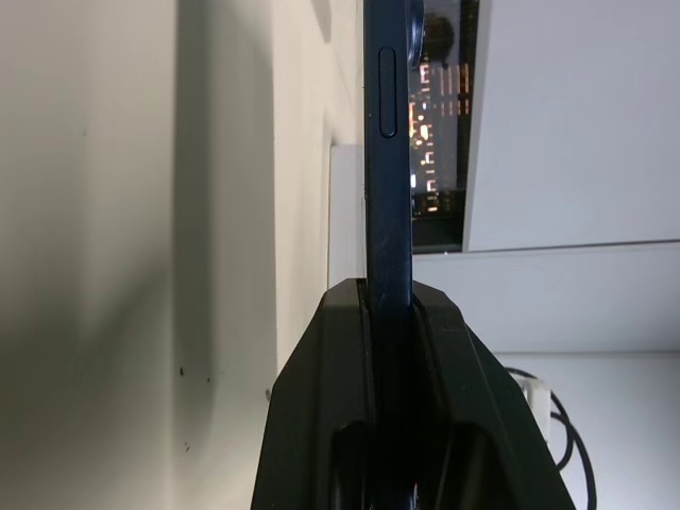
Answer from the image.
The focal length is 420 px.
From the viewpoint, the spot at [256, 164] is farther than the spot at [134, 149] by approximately 3.1 inches.
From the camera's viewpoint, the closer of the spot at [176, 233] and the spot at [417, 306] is the spot at [417, 306].
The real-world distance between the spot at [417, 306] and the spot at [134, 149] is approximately 3.3 inches.
